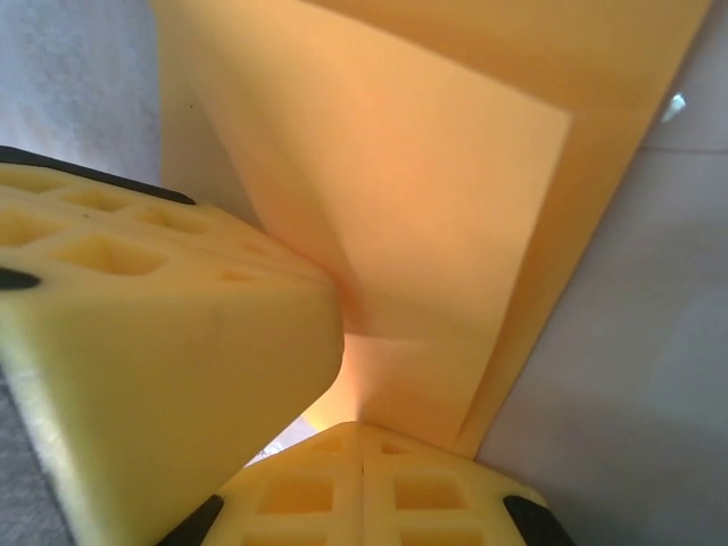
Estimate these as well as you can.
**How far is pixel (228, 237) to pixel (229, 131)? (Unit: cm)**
around 2.2 cm

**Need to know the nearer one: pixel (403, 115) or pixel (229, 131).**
pixel (403, 115)

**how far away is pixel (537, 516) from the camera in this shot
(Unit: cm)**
around 5.8 cm

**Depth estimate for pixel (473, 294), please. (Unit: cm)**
around 6.5 cm

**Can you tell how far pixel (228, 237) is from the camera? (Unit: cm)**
around 8.1 cm

